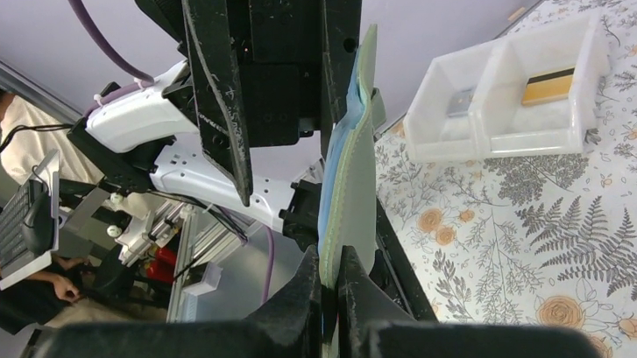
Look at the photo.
Tell me if the white divided bin at pixel (504, 128) would slide into a 5 in opening without touching the sides. Reply YES or NO.
NO
